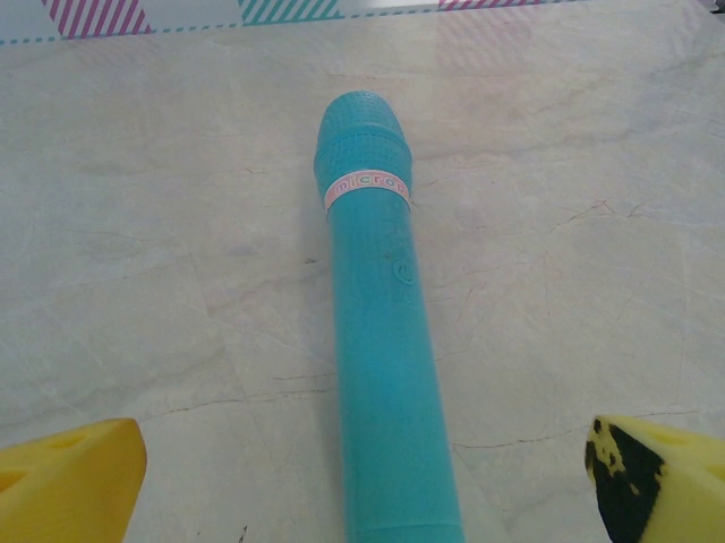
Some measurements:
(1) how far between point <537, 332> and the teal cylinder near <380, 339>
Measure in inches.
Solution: 2.9 inches
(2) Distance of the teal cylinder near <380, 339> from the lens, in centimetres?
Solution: 14.0 centimetres
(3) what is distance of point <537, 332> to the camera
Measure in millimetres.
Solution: 175 millimetres
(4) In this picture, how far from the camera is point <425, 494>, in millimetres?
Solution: 114 millimetres
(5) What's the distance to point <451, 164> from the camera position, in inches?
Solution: 9.5 inches
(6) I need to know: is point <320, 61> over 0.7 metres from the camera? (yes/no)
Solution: no
